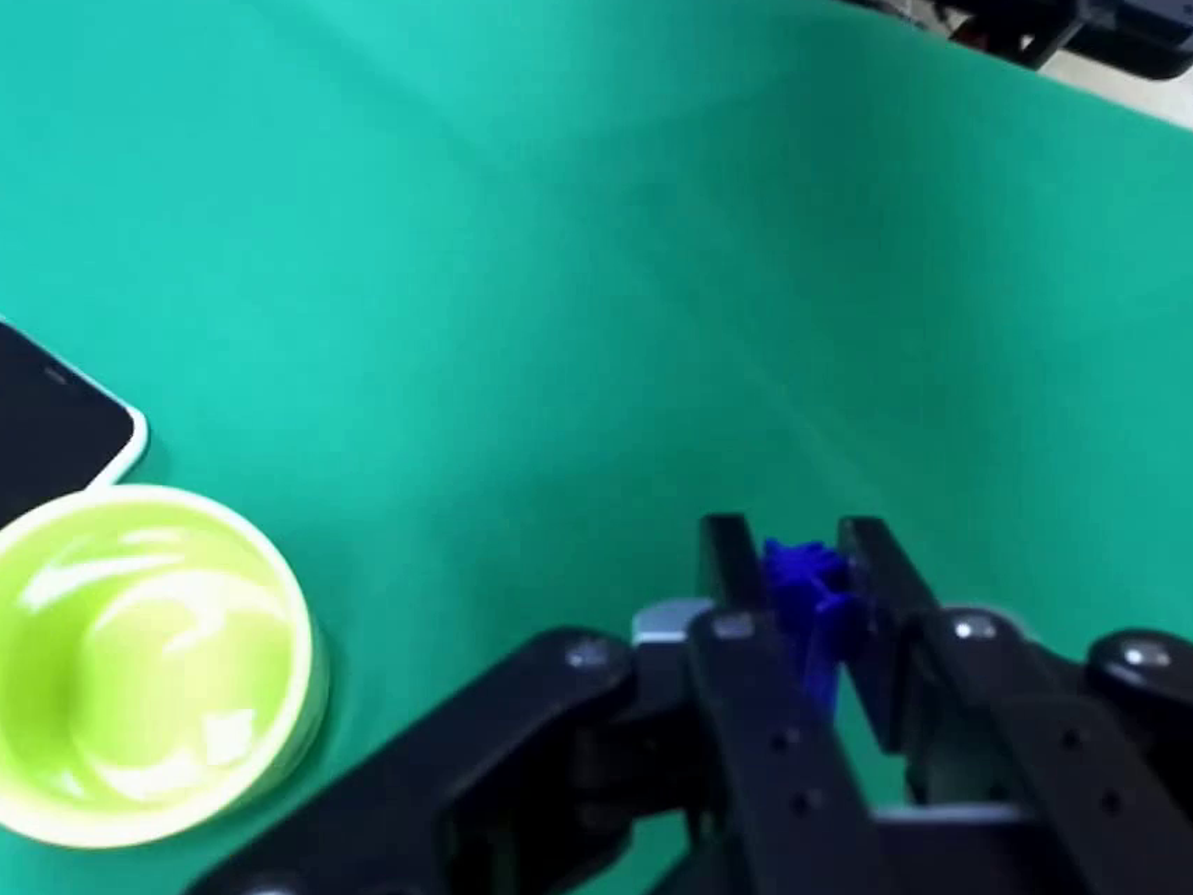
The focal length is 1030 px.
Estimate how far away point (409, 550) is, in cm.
35.8
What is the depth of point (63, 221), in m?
0.369
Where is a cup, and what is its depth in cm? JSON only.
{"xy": [115, 653], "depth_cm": 32.4}
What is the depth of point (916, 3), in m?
0.543
